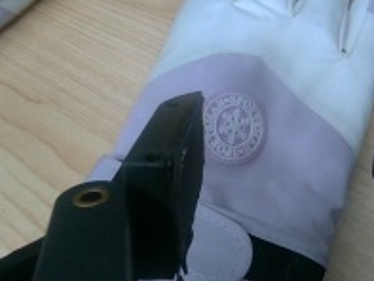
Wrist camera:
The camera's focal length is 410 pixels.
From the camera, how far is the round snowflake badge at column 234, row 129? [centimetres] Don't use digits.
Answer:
seventeen centimetres
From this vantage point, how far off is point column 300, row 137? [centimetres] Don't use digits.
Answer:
sixteen centimetres
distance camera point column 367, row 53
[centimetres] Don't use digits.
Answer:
seventeen centimetres
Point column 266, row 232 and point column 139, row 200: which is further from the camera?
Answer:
point column 266, row 232
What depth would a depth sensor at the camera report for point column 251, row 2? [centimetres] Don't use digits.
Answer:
nineteen centimetres
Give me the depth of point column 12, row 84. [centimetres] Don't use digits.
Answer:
twenty-four centimetres
